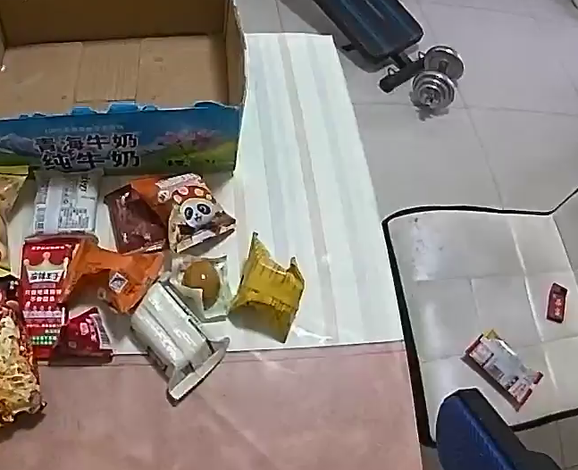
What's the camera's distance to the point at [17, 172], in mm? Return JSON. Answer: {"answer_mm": 555}
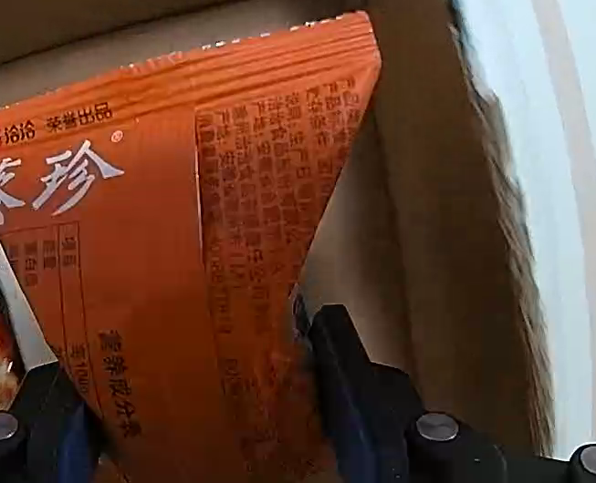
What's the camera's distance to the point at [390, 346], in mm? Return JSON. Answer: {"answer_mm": 201}
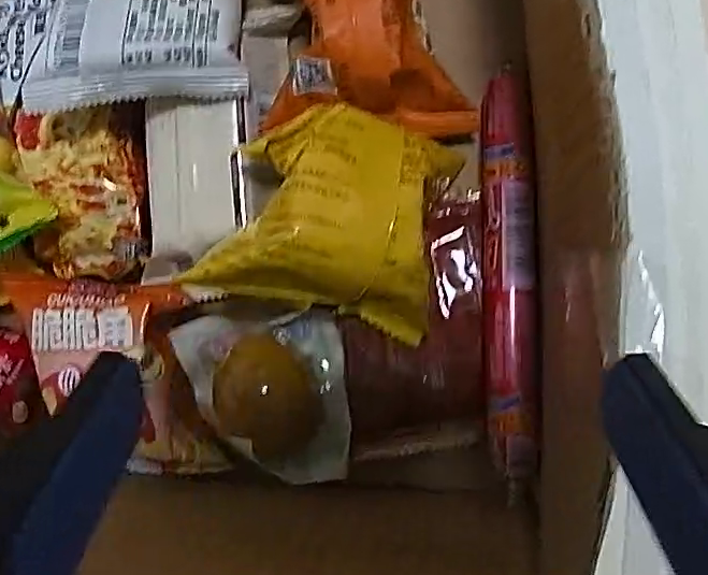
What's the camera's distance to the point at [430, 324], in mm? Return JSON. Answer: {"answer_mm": 227}
